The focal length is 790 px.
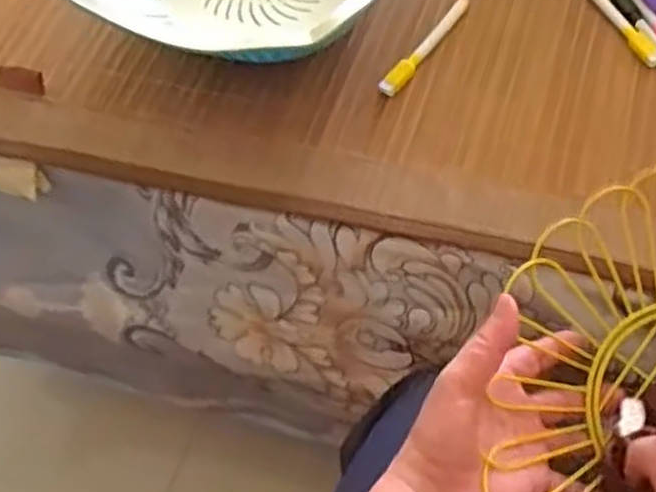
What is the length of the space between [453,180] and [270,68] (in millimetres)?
188

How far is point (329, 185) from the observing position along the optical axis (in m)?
0.600

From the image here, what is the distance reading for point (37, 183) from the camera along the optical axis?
69.3 cm

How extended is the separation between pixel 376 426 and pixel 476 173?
0.191 meters

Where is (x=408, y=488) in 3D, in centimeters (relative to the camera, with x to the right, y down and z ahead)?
(4.5, 12.9, 44.2)

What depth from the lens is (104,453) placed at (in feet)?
4.706

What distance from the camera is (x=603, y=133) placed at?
1.864 ft

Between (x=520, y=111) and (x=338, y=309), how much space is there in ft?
0.686

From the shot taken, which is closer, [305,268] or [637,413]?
[637,413]

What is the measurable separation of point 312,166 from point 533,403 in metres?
0.241

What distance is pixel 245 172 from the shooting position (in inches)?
24.68

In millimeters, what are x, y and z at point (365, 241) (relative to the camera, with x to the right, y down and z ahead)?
(29, -4, 597)

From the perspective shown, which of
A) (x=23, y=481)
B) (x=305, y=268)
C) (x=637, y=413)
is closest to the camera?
(x=637, y=413)

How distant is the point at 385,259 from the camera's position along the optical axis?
597mm

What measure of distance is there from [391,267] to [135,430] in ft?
3.102

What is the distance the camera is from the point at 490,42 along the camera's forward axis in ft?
2.055

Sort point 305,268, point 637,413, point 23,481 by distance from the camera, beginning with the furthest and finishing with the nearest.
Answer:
point 23,481
point 305,268
point 637,413

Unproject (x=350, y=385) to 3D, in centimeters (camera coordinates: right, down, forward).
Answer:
(2.1, 11.2, 67.3)

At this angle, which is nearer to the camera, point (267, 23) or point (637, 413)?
point (637, 413)

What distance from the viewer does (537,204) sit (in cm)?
56.0

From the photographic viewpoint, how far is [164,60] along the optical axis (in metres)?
0.691

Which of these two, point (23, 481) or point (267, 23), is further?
point (23, 481)
